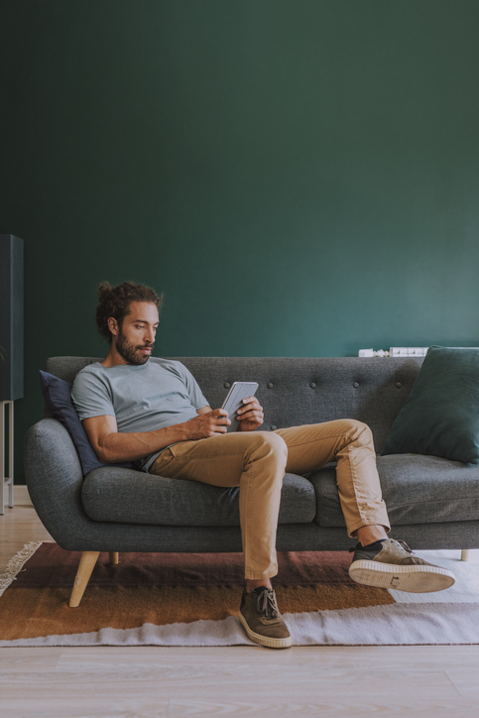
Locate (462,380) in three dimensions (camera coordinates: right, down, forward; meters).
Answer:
(0.87, 0.08, 2.29)

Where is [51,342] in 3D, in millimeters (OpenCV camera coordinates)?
(-1078, -94, 3367)

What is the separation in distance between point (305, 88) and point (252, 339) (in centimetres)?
150

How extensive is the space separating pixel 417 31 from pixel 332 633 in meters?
3.34

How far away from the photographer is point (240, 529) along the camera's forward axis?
6.13 ft

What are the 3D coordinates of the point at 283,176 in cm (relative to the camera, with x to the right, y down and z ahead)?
(25, -107, 343)

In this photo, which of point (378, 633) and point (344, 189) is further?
point (344, 189)

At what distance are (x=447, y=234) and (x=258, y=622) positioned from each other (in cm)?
262

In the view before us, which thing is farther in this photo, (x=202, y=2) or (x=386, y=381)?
(x=202, y=2)

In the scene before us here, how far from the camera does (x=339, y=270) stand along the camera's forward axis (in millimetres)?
3438

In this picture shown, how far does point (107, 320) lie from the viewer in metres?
2.31

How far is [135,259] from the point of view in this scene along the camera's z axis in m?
3.38

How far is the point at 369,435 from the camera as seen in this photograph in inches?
77.0

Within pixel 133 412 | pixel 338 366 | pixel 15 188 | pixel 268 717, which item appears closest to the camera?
pixel 268 717

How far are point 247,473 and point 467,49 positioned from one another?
10.1ft

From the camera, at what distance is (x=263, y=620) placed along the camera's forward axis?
1.66m

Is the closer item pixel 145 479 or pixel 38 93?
pixel 145 479

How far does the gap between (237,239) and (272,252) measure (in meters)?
0.21

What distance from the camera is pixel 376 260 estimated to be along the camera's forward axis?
136 inches

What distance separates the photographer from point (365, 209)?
3.45 m

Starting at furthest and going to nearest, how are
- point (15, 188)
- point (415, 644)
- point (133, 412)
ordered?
point (15, 188)
point (133, 412)
point (415, 644)

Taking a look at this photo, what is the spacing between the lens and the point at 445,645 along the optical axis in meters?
1.67

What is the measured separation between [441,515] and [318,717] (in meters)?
0.82
